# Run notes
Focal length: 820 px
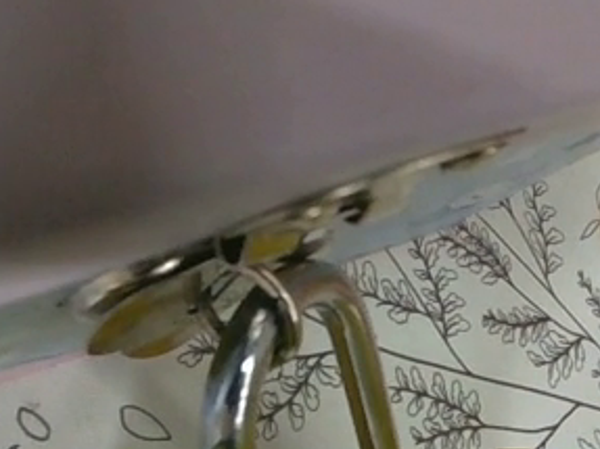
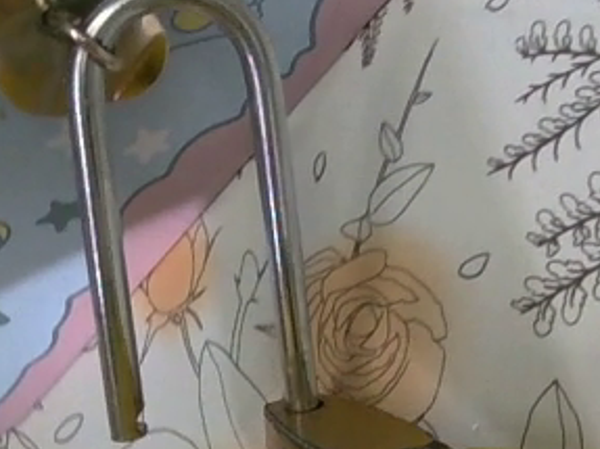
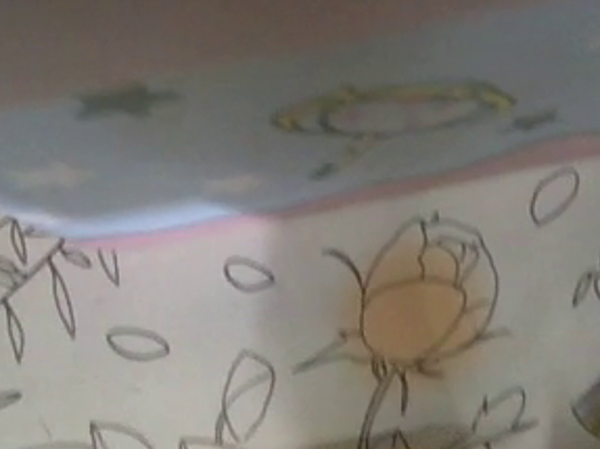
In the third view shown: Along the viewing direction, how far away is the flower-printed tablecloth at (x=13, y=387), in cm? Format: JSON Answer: {"result_cm": 10.2}
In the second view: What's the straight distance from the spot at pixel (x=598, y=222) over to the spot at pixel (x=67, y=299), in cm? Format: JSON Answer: {"result_cm": 8.1}
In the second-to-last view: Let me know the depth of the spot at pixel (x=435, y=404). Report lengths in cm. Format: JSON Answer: {"result_cm": 10.8}
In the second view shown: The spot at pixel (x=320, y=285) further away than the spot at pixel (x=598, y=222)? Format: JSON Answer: {"result": true}
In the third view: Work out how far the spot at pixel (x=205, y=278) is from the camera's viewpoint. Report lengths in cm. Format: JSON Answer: {"result_cm": 10.2}
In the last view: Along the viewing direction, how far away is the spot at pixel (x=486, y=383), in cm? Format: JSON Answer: {"result_cm": 9.8}
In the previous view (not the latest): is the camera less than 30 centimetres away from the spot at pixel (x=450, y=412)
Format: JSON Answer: {"result": true}
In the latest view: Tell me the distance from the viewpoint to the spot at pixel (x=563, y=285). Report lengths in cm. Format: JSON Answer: {"result_cm": 9.9}
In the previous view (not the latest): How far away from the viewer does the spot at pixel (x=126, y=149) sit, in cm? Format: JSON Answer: {"result_cm": 11.2}
